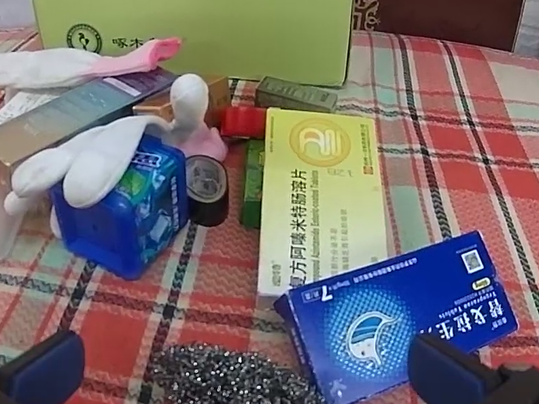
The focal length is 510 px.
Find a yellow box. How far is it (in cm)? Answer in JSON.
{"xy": [323, 199], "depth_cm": 26.7}
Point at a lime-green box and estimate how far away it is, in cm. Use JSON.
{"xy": [251, 9], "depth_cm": 38.0}
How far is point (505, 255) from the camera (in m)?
0.283
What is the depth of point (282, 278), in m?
0.242
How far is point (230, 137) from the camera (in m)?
0.342
